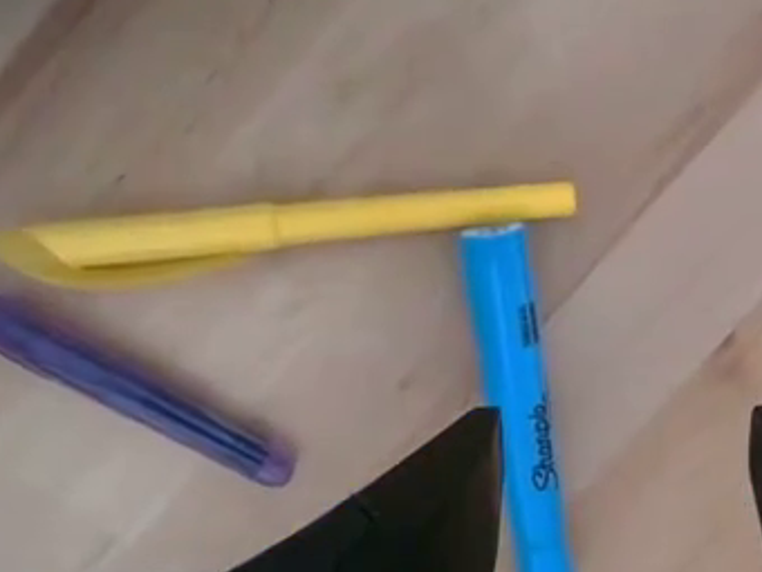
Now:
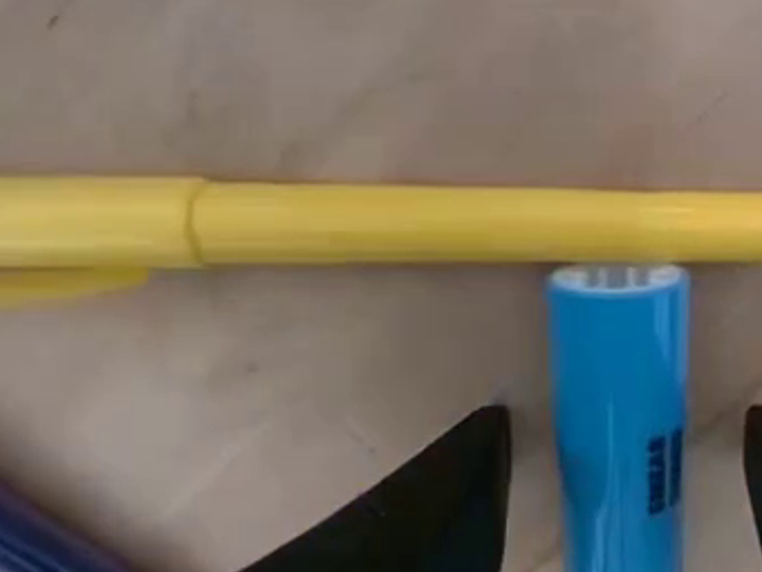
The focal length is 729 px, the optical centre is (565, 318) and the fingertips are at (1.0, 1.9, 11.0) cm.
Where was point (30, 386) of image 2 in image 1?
[182, 325]
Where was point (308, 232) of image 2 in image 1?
[332, 224]
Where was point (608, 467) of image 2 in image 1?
[499, 325]
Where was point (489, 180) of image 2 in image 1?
[420, 190]
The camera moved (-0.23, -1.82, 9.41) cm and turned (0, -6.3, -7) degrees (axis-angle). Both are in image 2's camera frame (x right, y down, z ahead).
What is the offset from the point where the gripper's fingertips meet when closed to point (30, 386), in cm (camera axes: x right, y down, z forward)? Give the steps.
Match in image 1: (182, 325)
Lens distortion: small
Without the rotation = (182, 325) rotated by (0, 6.3, 7) degrees = (281, 285)
Shift in x = 281 - 30 = 251 px
Pixels from centre = 281 - 565 = -284 px
Depth = (focal length · move right - pixels from centre · move ahead) / shift = (729 · (-0.23) - (-284) · 9.41) / 251 = (-167.67 - (-2672.44)) / 251 = 2504.77 / 251 = 10.0 cm
Right of the camera = (x - centre x) · depth / focal length = (30 - 565) · 10.0 / 729 = -7.3 cm
Down from the camera = (y - centre y) · depth / focal length = (386 - 318) · 10.0 / 729 = 0.9 cm
Offset = (right, down, depth) - fingertips = (-7.3, 0.9, 10.0) - (1.0, 1.9, 11.0) = (-8.3, -1.0, -1.0) cm
Between the fingers? no
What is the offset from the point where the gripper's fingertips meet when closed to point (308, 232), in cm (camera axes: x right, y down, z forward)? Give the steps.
Match in image 1: (332, 224)
Lens distortion: small
Without the rotation = (332, 224) rotated by (0, 6.3, 7) degrees = (430, 204)
Shift in x = 430 - 308 = 122 px
Pixels from centre = 430 - 565 = -135 px
Depth = (focal length · move right - pixels from centre · move ahead) / shift = (729 · (-0.23) - (-135) · 9.41) / 122 = (-167.67 - (-1270.35)) / 122 = 1102.68 / 122 = 9.0 cm
Right of the camera = (x - centre x) · depth / focal length = (308 - 565) · 9.0 / 729 = -3.2 cm
Down from the camera = (y - centre y) · depth / focal length = (232 - 318) · 9.0 / 729 = -1.1 cm
Offset = (right, down, depth) - fingertips = (-3.2, -1.1, 9.0) - (1.0, 1.9, 11.0) = (-4.2, -3.0, -2.0) cm
Between the fingers? no
